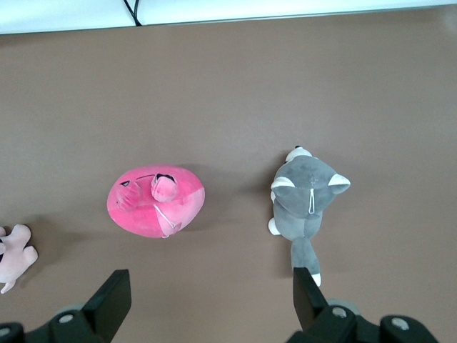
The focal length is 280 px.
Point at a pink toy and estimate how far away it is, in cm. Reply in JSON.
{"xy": [154, 200], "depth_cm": 47.7}
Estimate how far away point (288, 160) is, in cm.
54.5
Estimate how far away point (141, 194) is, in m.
0.467
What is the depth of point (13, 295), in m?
0.638
